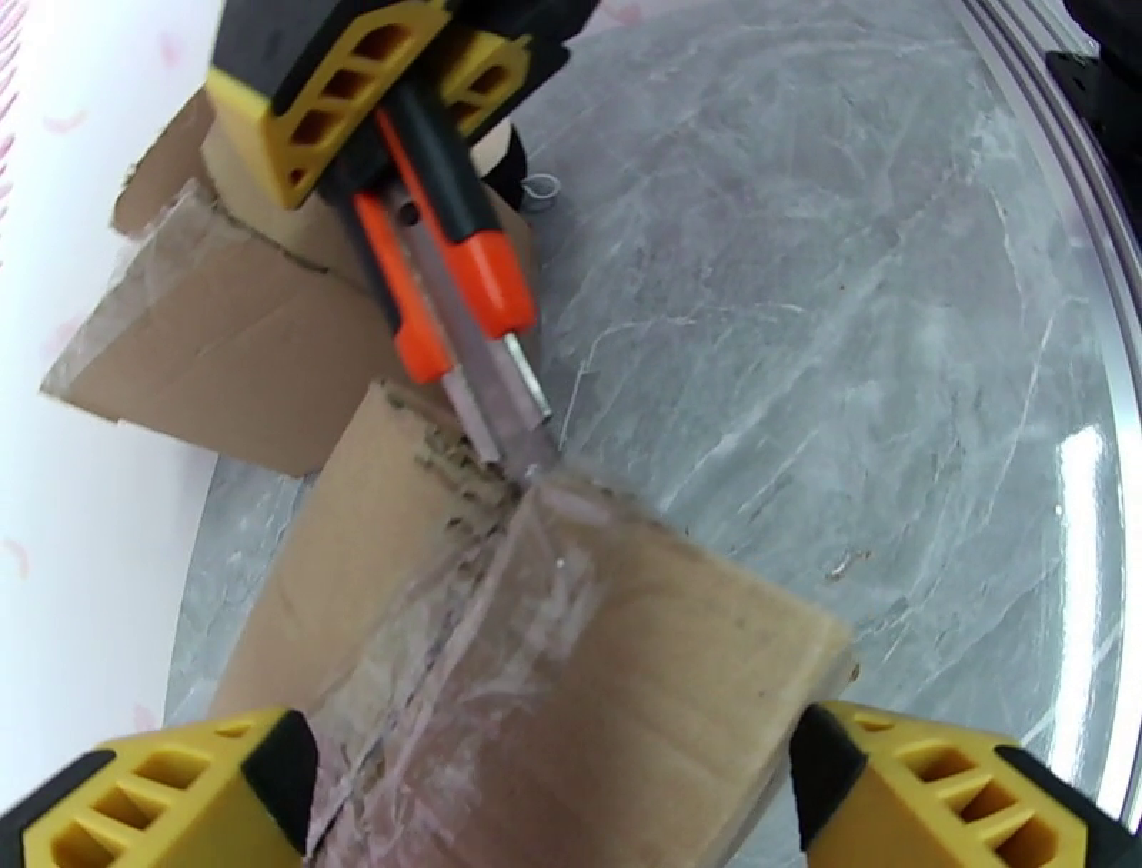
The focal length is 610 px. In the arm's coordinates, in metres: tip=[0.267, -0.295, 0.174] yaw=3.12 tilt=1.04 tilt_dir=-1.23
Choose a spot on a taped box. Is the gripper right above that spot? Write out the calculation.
Taped box: pixel (635, 740)
Spot straight below the gripper: (595, 740)
Offset right in the picture ≈ 0.008 m
Offset up in the picture ≈ 0.000 m
Picture right, in the arm's axes = (cos(yaw), sin(yaw)) = (cos(3.12), sin(3.12)) = (-1.000, 0.022)
Picture up, in the arm's axes = (-sin(yaw), cos(yaw)) = (-0.022, -1.000)
Move = offset right * picture right + offset up * picture up = 0.008 * (-1.000, 0.022) + 0.000 * (-0.022, -1.000) = (-0.008, 0.000) m
Goal = tip + move = (0.267, -0.295) + (-0.008, 0.000) = (0.259, -0.295) m
Distance to move = sqrt((-0.008)^2 + 0.000^2) = 0.008 m
Lined up (within 0.02 m)? 0.008 < 0.02, so yes
